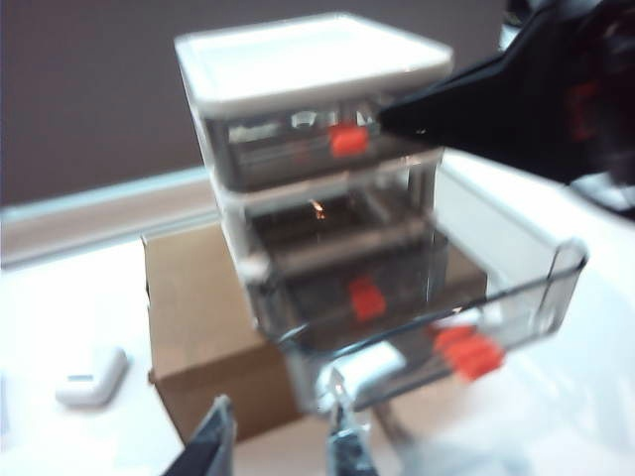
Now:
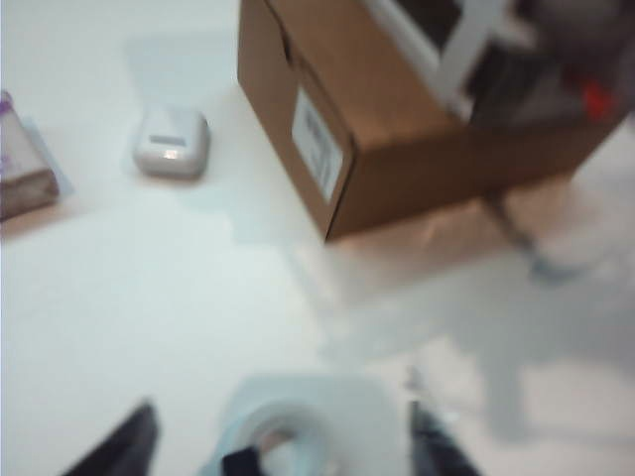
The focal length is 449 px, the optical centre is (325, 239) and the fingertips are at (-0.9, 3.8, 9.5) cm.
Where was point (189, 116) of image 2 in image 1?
[106, 354]
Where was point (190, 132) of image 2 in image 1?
[103, 368]
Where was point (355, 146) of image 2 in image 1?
[155, 377]
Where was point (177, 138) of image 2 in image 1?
[87, 375]
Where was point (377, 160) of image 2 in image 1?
[179, 384]
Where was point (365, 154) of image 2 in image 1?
[160, 382]
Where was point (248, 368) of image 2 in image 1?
out of view
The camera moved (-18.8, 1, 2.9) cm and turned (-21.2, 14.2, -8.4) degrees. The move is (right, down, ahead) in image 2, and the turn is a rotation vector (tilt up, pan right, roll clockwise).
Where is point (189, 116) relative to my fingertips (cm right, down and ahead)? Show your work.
In image 1: (106, 354)
Lens distortion: small
With the camera's turn undone = (106, 354) rotated by (21.2, -14.2, 8.4) degrees = (-55, 142)
Shift in x = -55 - 189 = -244 px
Pixels from centre = -55 - 325 = -380 px
Depth = (focal length * move right - pixels from centre * move ahead) / shift = (449 * (-18.8) - (-380) * 2.9) / (-244) = (-8441.2 - (-1102)) / (-244) = -7339.2 / (-244) = 30.1 cm
Right of the camera = (x - centre x) * depth / focal length = (189 - 325) * 30.1 / 449 = -9.1 cm
Down from the camera = (y - centre y) * depth / focal length = (116 - 239) * 30.1 / 449 = -8.2 cm
Offset = (right, down, depth) - fingertips = (-9.1, -8.2, 30.1) - (-0.9, 3.8, 9.5) = (-8.2, -12.0, 20.6) cm
If I closed now, would that point be between the fingertips? no
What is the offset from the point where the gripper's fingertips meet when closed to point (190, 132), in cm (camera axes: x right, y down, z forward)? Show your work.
In image 1: (103, 368)
Lens distortion: small
With the camera's turn undone = (103, 368) rotated by (21.2, -14.2, 8.4) degrees = (-58, 158)
Shift in x = -58 - 190 = -248 px
Pixels from centre = -58 - 325 = -383 px
Depth = (focal length * move right - pixels from centre * move ahead) / shift = (449 * (-18.8) - (-383) * 2.9) / (-248) = (-8441.2 - (-1110.7)) / (-248) = -7330.5 / (-248) = 29.6 cm
Right of the camera = (x - centre x) * depth / focal length = (190 - 325) * 29.6 / 449 = -8.9 cm
Down from the camera = (y - centre y) * depth / focal length = (132 - 239) * 29.6 / 449 = -7.1 cm
Offset = (right, down, depth) - fingertips = (-8.9, -7.1, 29.6) - (-0.9, 3.8, 9.5) = (-8.0, -10.9, 20.1) cm
If I closed now, would that point be between the fingertips? no
